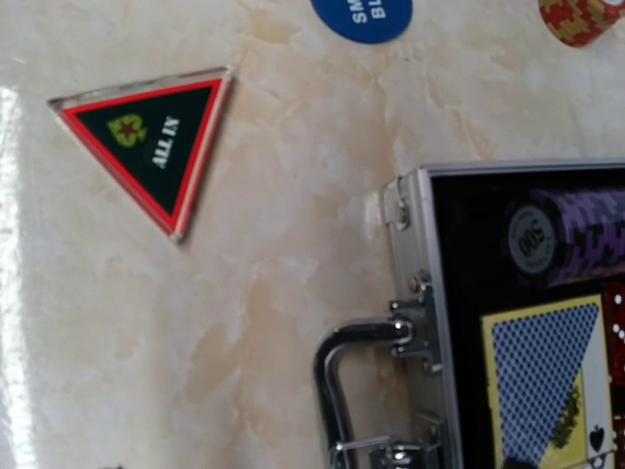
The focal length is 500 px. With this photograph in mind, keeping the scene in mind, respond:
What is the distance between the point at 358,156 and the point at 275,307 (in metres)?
0.07

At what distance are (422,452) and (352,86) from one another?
145 millimetres

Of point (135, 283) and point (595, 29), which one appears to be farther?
point (595, 29)

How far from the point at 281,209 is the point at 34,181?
0.300 ft

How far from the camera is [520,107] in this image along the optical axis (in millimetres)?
226

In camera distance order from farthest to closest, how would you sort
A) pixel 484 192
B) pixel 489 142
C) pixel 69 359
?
pixel 489 142 → pixel 484 192 → pixel 69 359

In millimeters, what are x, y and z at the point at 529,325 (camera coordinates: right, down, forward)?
(86, 35, 182)

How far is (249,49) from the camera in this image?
193mm

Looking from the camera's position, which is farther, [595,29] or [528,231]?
[595,29]

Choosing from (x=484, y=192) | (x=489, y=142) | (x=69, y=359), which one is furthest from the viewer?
(x=489, y=142)

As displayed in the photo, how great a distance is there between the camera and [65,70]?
0.17 m

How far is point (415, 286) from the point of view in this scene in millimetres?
169

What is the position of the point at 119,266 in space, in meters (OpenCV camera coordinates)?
(-0.066, 0.011, 0.169)

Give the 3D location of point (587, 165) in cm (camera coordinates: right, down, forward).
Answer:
(11.7, -2.9, 19.1)

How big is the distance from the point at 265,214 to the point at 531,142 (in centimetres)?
13.4

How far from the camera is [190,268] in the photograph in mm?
176

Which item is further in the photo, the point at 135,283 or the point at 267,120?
the point at 267,120

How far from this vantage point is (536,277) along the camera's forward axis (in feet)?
0.60

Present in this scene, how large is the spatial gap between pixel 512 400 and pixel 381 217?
8.7 centimetres

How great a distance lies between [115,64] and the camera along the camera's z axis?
178 millimetres

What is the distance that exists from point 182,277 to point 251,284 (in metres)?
0.03

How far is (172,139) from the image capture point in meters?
0.18

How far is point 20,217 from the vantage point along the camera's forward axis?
0.530ft
